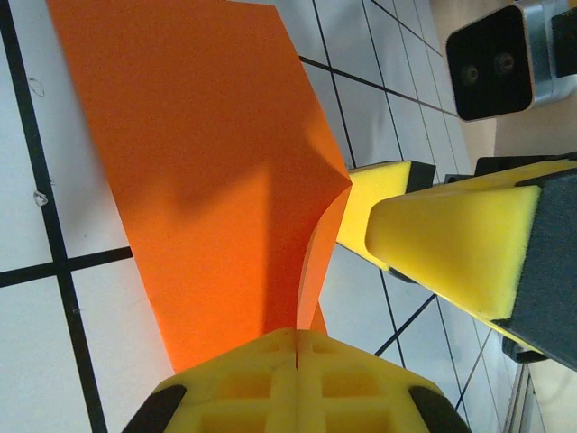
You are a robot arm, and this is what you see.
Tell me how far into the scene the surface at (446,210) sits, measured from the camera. ~3.5 inches.
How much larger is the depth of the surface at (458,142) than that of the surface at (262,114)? ~14.7 inches.
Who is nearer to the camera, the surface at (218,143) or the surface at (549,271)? The surface at (549,271).
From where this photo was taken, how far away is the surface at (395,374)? ~2.7 inches.
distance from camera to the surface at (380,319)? ~9.6 inches.
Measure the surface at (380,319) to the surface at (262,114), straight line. ~6.4 inches.
